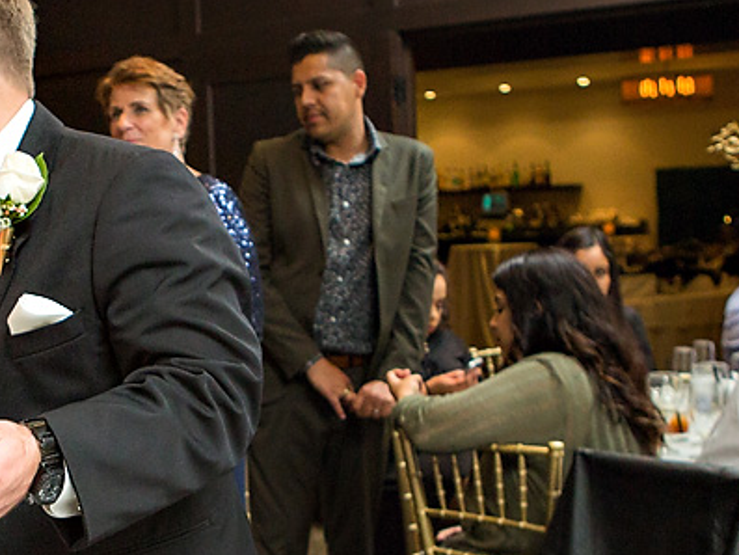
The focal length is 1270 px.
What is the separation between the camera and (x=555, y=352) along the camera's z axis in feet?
9.00

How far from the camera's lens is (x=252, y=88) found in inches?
214

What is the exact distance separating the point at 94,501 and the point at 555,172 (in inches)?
401

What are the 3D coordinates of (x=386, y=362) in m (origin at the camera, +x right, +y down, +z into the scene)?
(0.05, 0.25, 3.70)

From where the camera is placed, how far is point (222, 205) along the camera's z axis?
2.83 meters

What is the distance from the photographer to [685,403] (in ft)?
11.8

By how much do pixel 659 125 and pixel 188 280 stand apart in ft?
32.5

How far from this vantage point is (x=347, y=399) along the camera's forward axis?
3.58 m

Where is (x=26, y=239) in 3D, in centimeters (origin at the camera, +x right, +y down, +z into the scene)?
(-42, -5, 153)

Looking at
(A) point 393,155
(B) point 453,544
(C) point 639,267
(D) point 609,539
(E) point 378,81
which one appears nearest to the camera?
(D) point 609,539

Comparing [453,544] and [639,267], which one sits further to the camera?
[639,267]

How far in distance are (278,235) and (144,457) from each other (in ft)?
8.08

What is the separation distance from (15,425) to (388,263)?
8.21 feet

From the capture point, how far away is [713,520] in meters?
2.19

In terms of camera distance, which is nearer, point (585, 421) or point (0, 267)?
point (0, 267)

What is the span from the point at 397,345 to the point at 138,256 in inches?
89.2

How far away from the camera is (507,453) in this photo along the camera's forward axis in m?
2.71

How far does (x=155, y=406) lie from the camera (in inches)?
55.0

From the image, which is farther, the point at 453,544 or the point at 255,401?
the point at 453,544

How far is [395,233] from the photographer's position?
12.3 feet

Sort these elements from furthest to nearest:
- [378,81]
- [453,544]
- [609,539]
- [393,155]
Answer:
[378,81] → [393,155] → [453,544] → [609,539]

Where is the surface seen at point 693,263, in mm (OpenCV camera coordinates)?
(2415, -96, 9712)

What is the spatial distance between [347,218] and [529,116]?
7.81 metres
